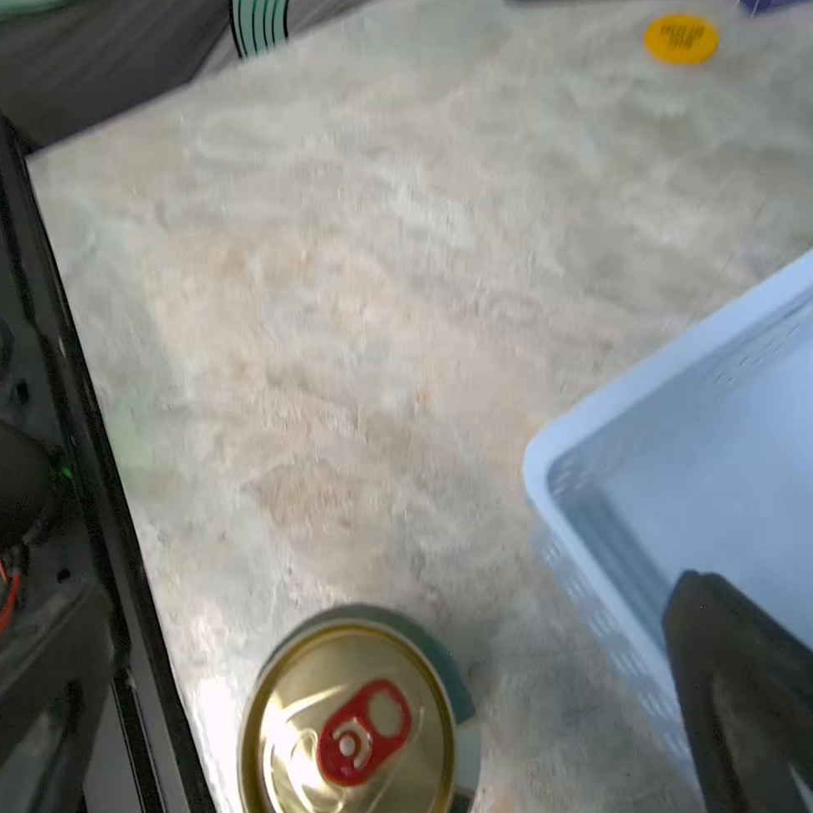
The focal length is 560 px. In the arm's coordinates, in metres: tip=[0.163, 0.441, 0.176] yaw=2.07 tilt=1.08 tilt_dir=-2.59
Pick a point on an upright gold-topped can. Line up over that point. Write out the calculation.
Upright gold-topped can: pixel (352, 752)
Spot straight below the gripper: (410, 739)
Gap right in the image ≈ -0.018 m
Gap up in the image ≈ -0.004 m
Image right, in the arm's axes = (cos(yaw), sin(yaw)) = (cos(2.07), sin(2.07)) = (-0.479, 0.878)
Image up, in the arm's axes = (-sin(yaw), cos(yaw)) = (-0.878, -0.479)
Move = gap right × image right + gap up × image up = -0.018 × (-0.479, 0.878) + (-0.004) × (-0.878, -0.479) = (0.012, -0.014) m
Goal = tip + move = (0.163, 0.441) + (0.012, -0.014) = (0.175, 0.427) m
Length of the move = √(0.012² + (-0.014)²) = 0.018 m
Lined up before the move (within 0.02 m)? 0.018 < 0.02, so yes
